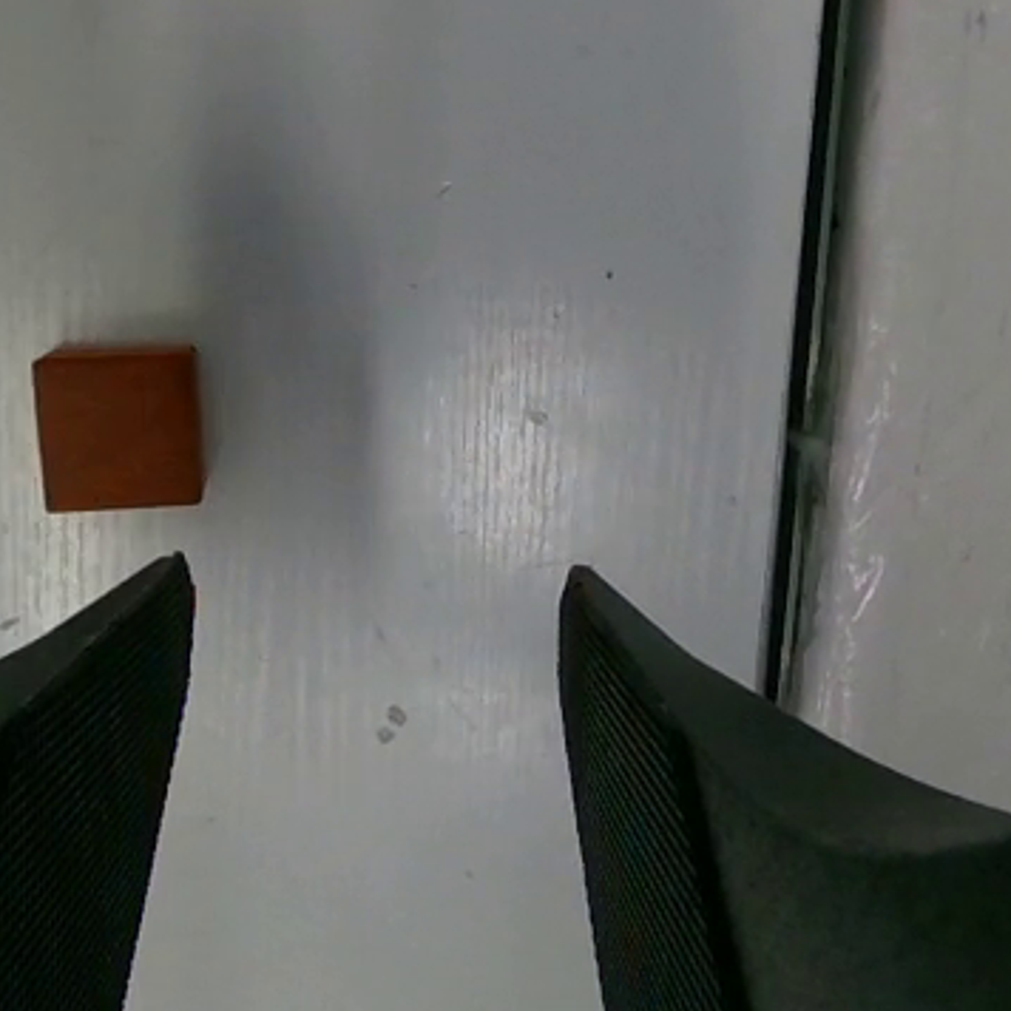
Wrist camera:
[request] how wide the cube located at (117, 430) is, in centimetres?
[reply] 3.1 centimetres
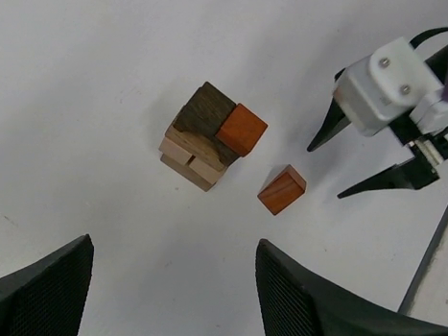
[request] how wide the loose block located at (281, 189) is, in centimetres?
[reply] 3.2 centimetres
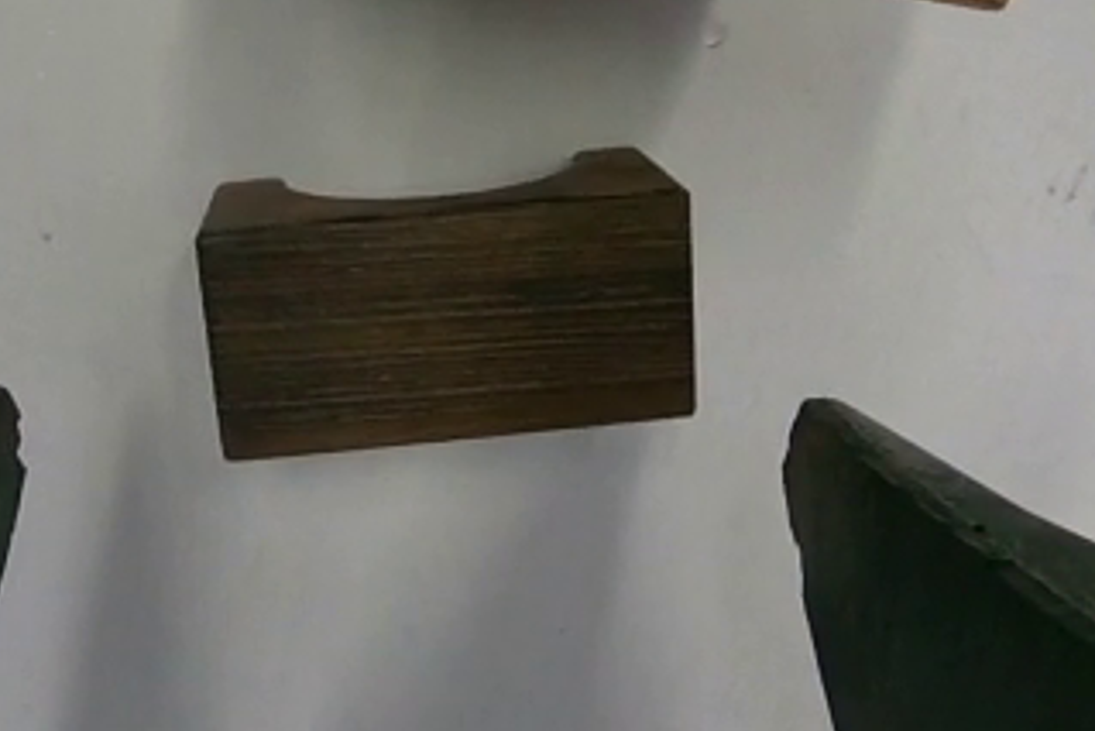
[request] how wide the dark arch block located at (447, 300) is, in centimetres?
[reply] 3.0 centimetres
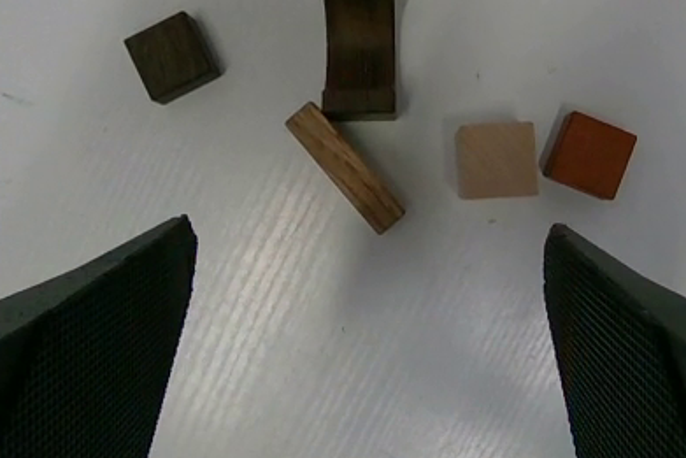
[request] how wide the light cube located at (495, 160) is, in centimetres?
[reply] 3.2 centimetres
